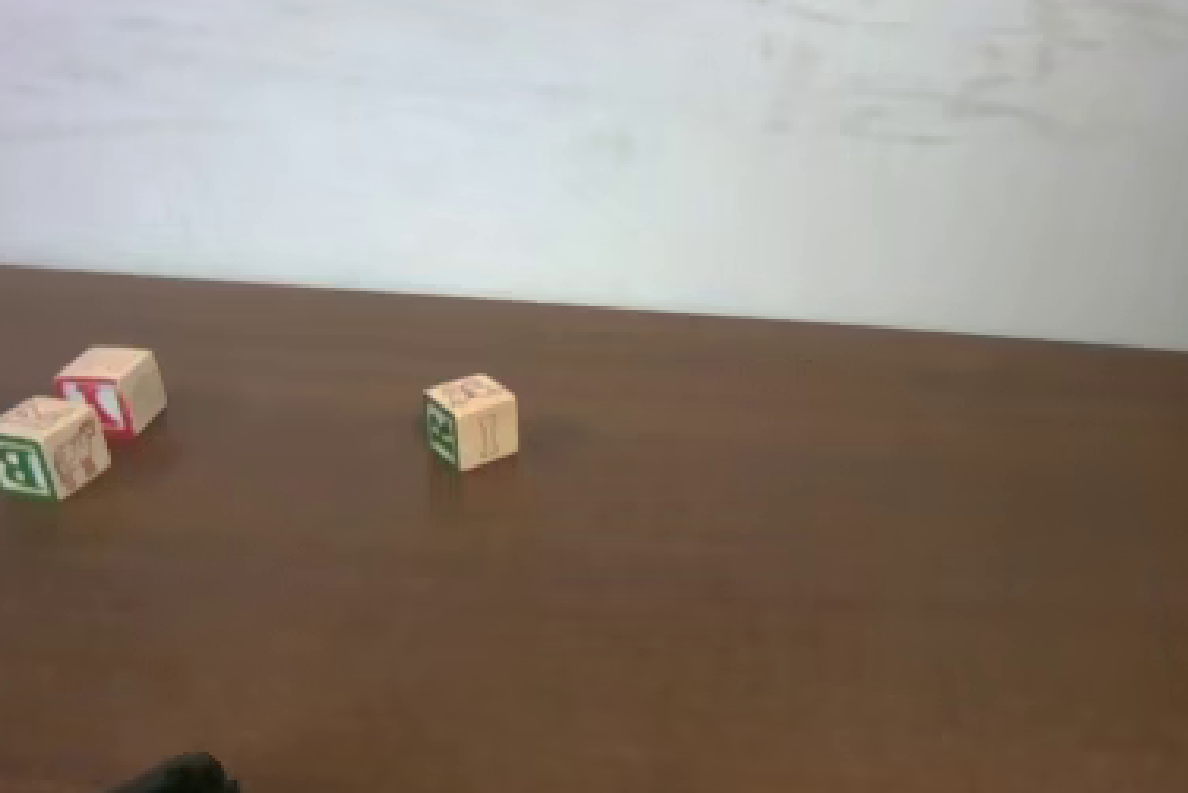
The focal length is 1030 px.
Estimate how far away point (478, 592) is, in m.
0.389
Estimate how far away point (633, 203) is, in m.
0.605
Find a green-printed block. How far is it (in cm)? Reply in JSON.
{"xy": [14, 453], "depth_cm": 41.2}
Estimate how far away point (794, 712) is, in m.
0.344
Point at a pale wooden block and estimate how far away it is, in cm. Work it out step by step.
Pixel: (469, 405)
Endpoints: (470, 377), (470, 469)
Apparent size = 469 - 377 = 92 px
Actual size ≈ 4.2 cm
Distance from the camera = focal length × actual size / apparent size = 1030 × 4.2 / 92 = 47.0 cm
